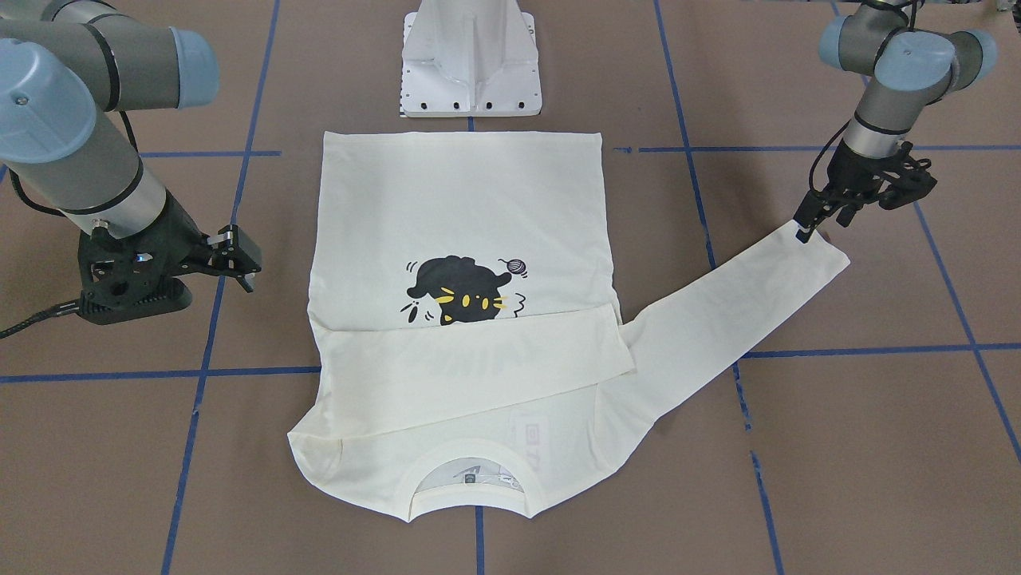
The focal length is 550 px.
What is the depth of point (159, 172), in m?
0.950
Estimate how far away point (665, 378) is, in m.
0.839
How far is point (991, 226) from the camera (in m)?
0.985
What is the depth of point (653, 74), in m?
1.108
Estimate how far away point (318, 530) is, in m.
0.730
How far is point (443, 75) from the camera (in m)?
1.049
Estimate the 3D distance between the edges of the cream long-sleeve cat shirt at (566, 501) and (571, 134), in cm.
63.4
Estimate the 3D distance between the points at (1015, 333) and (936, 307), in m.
0.121
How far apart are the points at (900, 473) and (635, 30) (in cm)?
92.6
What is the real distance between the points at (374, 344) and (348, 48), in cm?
62.7
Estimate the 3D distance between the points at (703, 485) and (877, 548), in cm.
24.4
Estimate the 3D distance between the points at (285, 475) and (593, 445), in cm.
42.9
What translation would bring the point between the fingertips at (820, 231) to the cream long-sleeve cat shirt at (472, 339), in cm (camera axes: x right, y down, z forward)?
-58.3, 17.3, -9.2
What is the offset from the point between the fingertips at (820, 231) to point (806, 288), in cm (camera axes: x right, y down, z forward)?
-3.3, 9.6, -1.9
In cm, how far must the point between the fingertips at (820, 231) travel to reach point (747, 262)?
13.8
